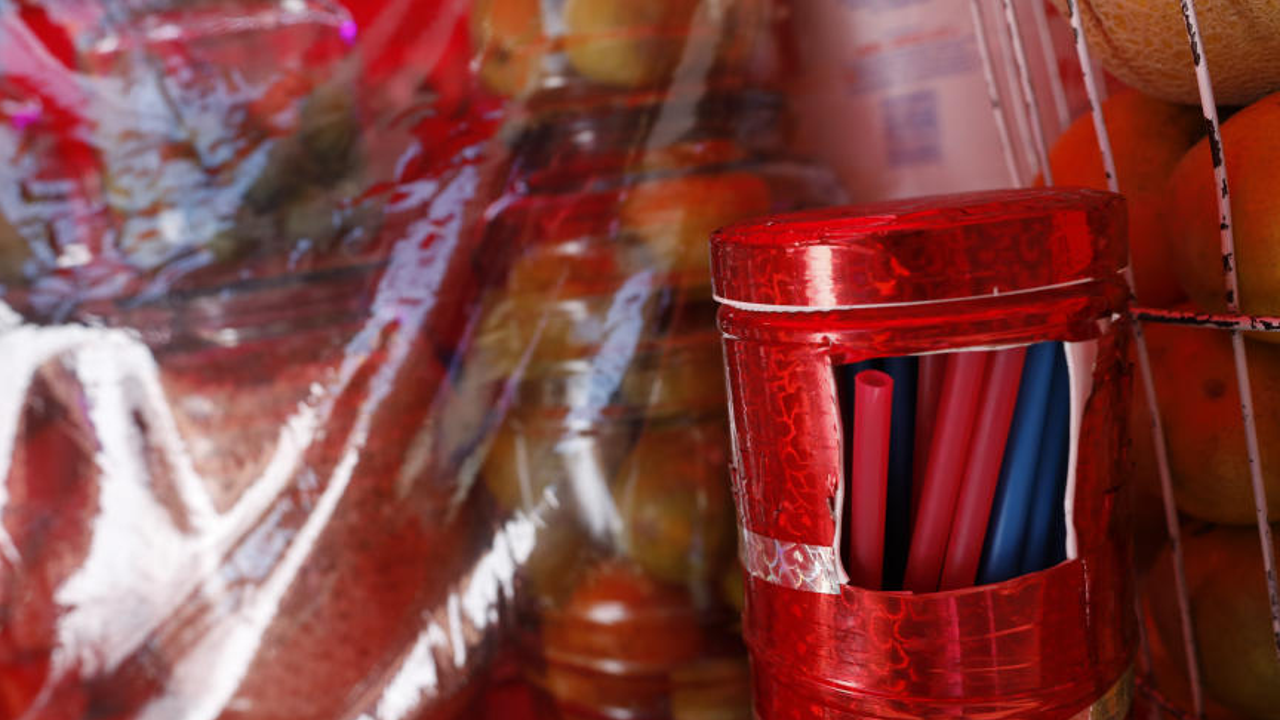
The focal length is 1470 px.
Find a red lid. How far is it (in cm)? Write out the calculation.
Location: (923, 251)
Endpoints: (713, 268), (1125, 230)
Size in the image = sqrt((1125 - 713)^2 + (268 - 230)^2) = 414 px
True size: about 9.6 cm
Distance = focal length * true size / size in the image = 1470 * 9.6 / 414 = 34.1 cm
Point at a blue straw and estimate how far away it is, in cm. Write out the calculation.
Location: (1018, 470)
Endpoints: (997, 580), (1045, 342)
Size in the image = sqrt((1045 - 997)^2 + (580 - 342)^2) = 243 px
True size: about 6.0 cm
Distance = focal length * true size / size in the image = 1470 * 6.0 / 243 = 36.3 cm
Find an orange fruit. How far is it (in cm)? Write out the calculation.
Location: (1137, 177)
Endpoints: (1119, 92), (1160, 305)
Size in the image = sqrt((1160 - 1119)^2 + (305 - 92)^2) = 217 px
True size: about 6.7 cm
Distance = focal length * true size / size in the image = 1470 * 6.7 / 217 = 45.4 cm
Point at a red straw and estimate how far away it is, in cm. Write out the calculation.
Location: (984, 470)
Endpoints: (954, 588), (1014, 348)
Size in the image = sqrt((1014 - 954)^2 + (588 - 348)^2) = 247 px
True size: about 6.2 cm
Distance = focal length * true size / size in the image = 1470 * 6.2 / 247 = 36.9 cm
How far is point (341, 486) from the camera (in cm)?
48.0
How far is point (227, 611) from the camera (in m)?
0.490
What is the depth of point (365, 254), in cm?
48.4
